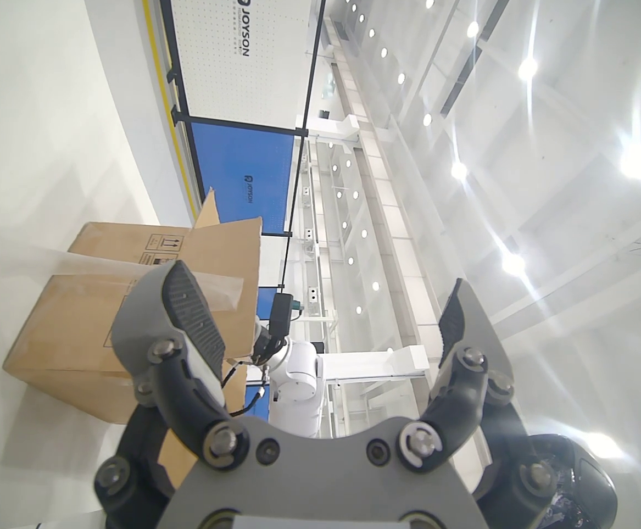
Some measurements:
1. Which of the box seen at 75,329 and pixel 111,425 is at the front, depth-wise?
The box seen at 75,329
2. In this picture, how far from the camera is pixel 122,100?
150.2 centimetres
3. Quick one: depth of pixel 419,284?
486.1 centimetres
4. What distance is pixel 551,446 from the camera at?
45.0 centimetres
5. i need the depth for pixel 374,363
441.7 centimetres
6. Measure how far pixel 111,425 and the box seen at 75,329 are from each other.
30.6 centimetres
